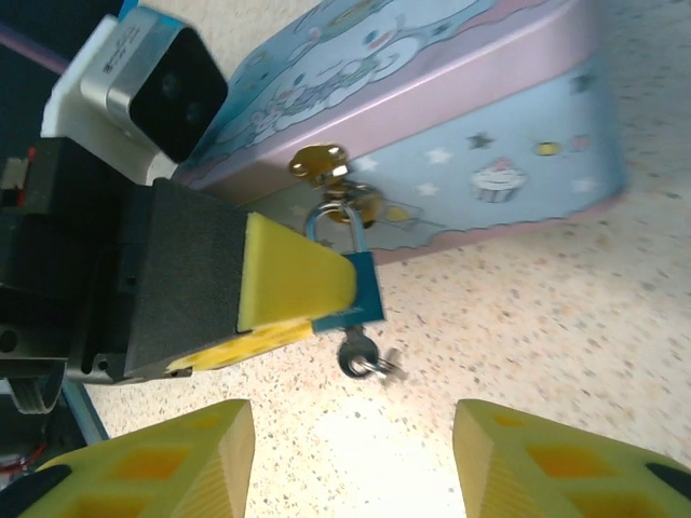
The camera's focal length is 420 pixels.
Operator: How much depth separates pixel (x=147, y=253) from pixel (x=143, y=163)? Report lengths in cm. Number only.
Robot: 4.3
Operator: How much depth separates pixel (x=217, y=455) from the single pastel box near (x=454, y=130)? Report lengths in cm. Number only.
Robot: 5.1
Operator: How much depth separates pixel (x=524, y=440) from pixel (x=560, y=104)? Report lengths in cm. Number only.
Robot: 4.0
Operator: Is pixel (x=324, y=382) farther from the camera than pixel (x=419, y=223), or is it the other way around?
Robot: pixel (x=324, y=382)
